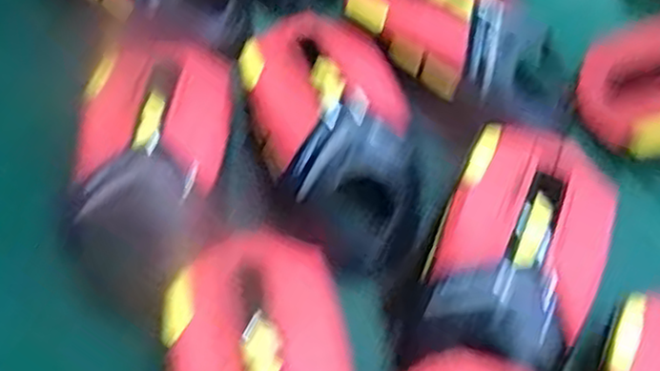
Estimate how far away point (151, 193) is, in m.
0.300
